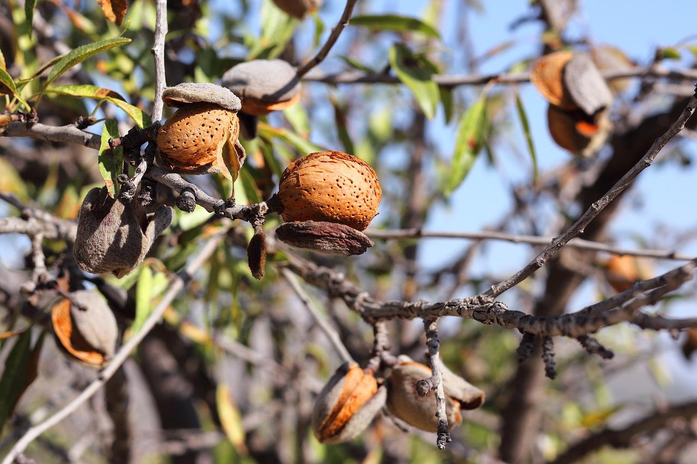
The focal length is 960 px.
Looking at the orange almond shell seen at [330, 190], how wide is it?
2.1 centimeters
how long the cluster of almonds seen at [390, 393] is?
5.7 centimeters
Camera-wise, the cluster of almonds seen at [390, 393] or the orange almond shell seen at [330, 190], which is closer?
the orange almond shell
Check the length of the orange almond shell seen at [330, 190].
3.1 centimeters
